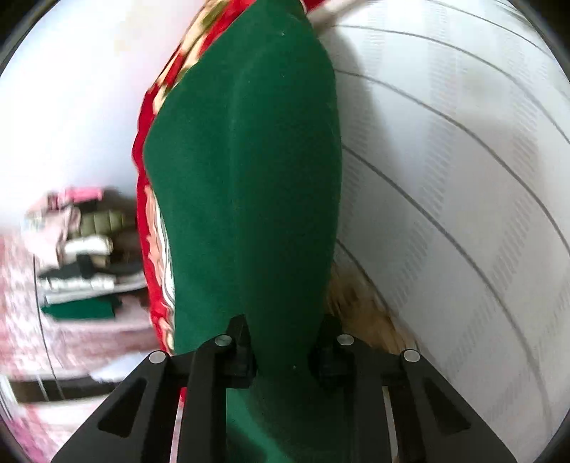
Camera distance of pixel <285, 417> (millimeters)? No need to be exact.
75 mm.

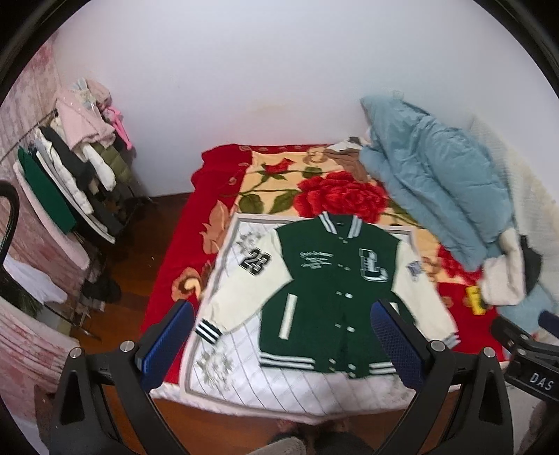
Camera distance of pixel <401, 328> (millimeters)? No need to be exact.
80 mm.

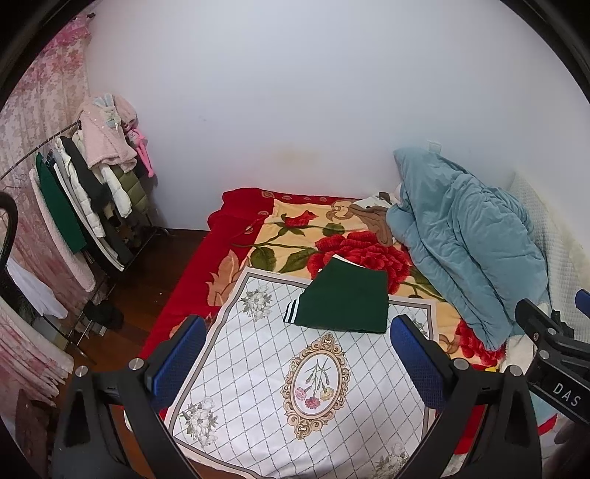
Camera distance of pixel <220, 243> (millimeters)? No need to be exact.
1043 mm.

